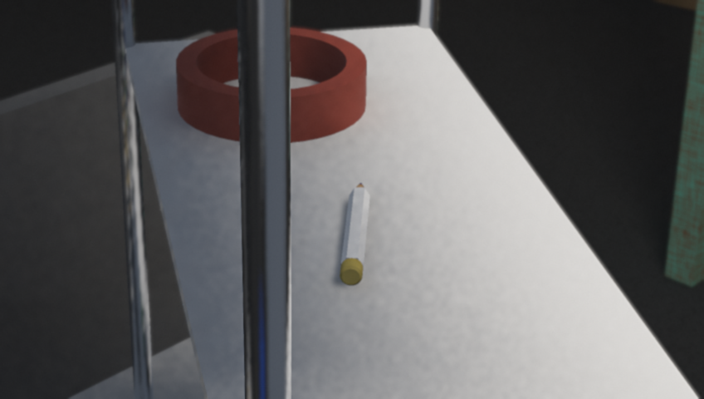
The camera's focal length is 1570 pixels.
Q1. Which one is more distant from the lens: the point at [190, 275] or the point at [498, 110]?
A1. the point at [498, 110]

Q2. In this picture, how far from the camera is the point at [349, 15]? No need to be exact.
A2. 395 cm

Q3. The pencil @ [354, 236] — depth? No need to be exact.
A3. 66 cm

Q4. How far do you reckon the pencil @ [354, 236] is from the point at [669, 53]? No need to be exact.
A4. 320 cm

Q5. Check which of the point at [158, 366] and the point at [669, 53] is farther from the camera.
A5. the point at [669, 53]

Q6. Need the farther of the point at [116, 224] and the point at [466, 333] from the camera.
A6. the point at [116, 224]

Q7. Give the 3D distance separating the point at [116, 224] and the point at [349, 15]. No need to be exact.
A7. 280 cm

